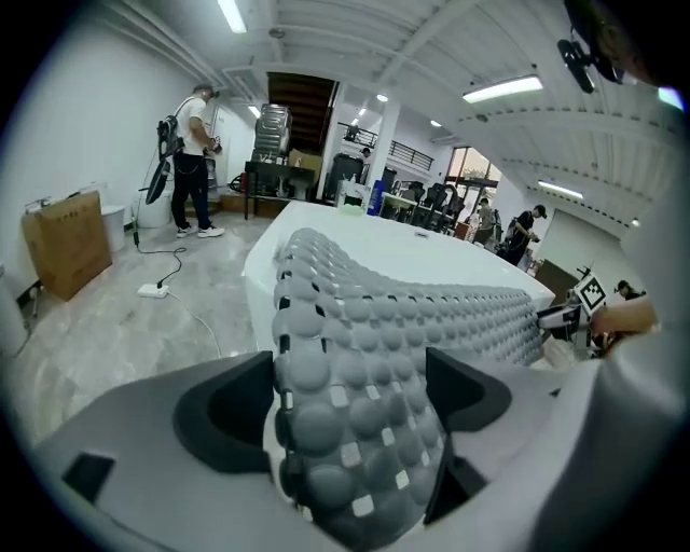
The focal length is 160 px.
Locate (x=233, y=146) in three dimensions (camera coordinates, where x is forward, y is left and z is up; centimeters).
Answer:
(331.1, 321.8, 358.8)

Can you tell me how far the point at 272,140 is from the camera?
2.178 meters

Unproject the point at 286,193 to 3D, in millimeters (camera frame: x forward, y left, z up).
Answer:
(2600, 1081, 1404)

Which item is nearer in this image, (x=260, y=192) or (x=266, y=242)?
(x=266, y=242)

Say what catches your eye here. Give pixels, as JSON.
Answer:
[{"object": "cardboard box", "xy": [65, 242]}, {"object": "mat", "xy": [367, 323]}]

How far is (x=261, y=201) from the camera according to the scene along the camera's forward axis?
7.844ft

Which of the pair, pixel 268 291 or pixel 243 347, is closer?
pixel 268 291

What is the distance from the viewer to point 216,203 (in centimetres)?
215.9

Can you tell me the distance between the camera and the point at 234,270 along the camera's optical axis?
3.622 feet

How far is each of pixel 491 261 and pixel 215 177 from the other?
4.846 metres

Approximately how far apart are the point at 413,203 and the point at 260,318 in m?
3.235

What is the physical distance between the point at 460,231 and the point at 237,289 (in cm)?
469.6

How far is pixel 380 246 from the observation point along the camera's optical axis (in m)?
0.846

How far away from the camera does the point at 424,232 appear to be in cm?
90.6

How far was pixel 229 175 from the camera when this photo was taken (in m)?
3.633

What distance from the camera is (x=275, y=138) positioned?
7.126 ft

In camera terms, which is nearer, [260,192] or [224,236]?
[224,236]

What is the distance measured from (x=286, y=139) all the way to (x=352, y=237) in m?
2.884
